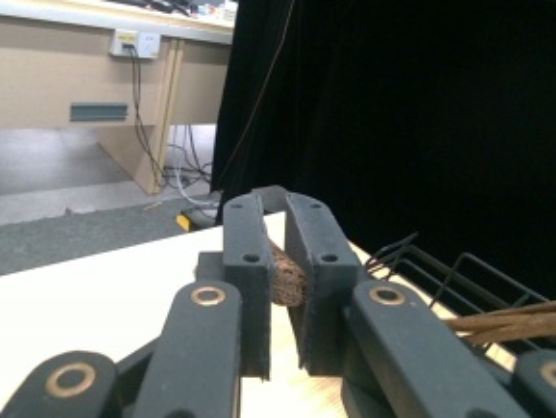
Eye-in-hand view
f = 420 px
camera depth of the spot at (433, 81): 1.25 m.
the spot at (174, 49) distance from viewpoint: 1.51 m.
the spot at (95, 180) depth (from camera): 1.75 m.
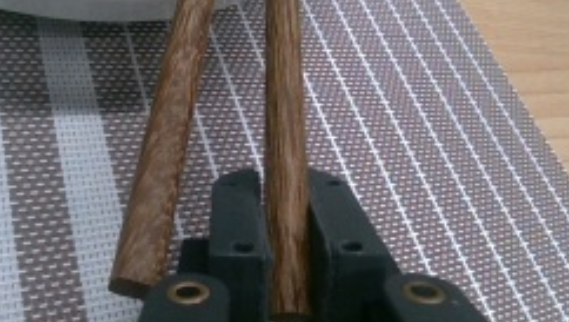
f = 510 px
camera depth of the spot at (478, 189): 0.16 m.
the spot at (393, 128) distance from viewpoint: 0.16 m.
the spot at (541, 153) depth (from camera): 0.19 m.
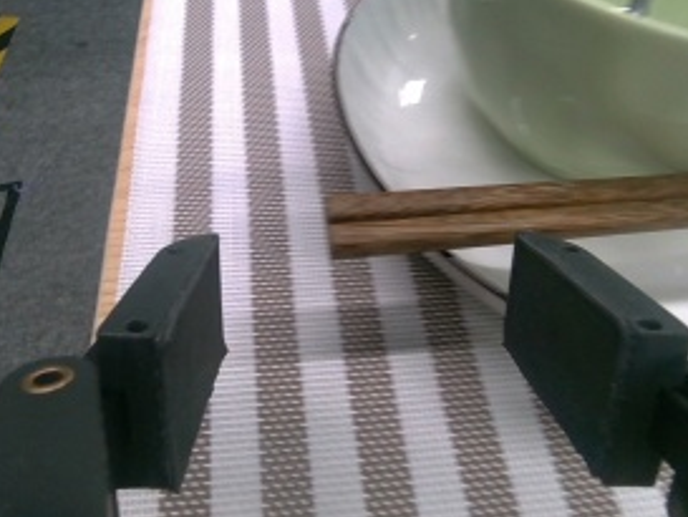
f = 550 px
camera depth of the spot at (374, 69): 0.18 m.
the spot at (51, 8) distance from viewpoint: 1.21 m.
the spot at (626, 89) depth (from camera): 0.12 m.
